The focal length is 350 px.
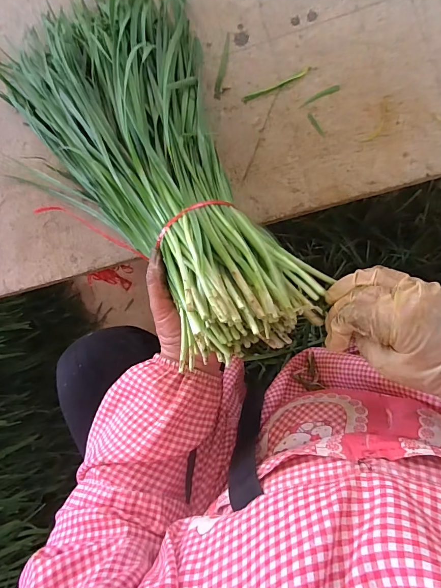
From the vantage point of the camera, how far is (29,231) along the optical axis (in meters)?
0.444

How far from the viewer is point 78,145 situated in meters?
0.356

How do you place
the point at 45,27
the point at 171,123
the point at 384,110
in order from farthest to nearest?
the point at 45,27 → the point at 384,110 → the point at 171,123

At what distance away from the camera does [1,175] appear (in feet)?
1.509

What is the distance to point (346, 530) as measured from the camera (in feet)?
0.568

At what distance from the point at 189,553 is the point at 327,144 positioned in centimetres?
41.0

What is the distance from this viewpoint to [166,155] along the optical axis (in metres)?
0.327

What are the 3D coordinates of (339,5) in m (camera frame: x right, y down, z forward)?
(0.133, -0.319, 0.440)

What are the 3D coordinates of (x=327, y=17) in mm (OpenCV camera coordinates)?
(119, -308, 440)

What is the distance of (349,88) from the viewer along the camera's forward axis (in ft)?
1.386

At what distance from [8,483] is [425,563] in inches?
22.51

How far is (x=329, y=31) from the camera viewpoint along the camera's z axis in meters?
0.437

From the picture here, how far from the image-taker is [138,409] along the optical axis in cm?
31.5

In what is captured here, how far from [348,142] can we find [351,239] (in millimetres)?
319

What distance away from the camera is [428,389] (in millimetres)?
256

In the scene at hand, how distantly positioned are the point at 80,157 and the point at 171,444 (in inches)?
11.31

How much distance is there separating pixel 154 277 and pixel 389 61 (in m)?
0.354

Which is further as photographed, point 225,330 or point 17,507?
point 17,507

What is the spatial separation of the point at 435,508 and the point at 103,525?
0.784ft

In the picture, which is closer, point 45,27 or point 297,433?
point 297,433

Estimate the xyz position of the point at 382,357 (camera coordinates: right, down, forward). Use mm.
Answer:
(121, 49, 265)

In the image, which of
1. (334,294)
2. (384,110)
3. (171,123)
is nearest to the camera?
(334,294)

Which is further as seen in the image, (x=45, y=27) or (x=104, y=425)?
(x=45, y=27)
